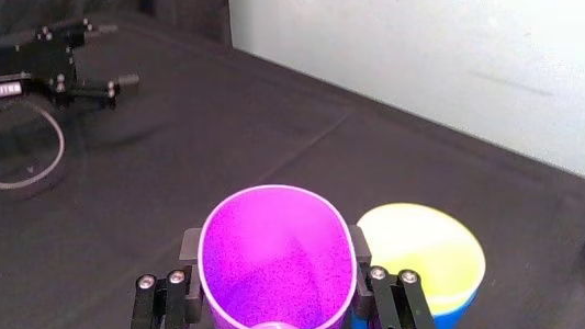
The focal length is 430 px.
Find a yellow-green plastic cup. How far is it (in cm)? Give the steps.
Pixel: (423, 250)
Edge pixels: (381, 205), (471, 302)
Span in pixels = √((471 − 381)² + (302 − 205)²) = 132 px
Actual span ≈ 6.5 cm
Depth = focal length × actual span / span in pixels = 430 × 6.5 / 132 = 21.2 cm
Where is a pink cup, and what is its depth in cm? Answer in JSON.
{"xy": [274, 250], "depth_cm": 18.9}
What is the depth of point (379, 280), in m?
0.16
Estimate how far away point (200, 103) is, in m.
0.54
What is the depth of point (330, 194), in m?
0.39
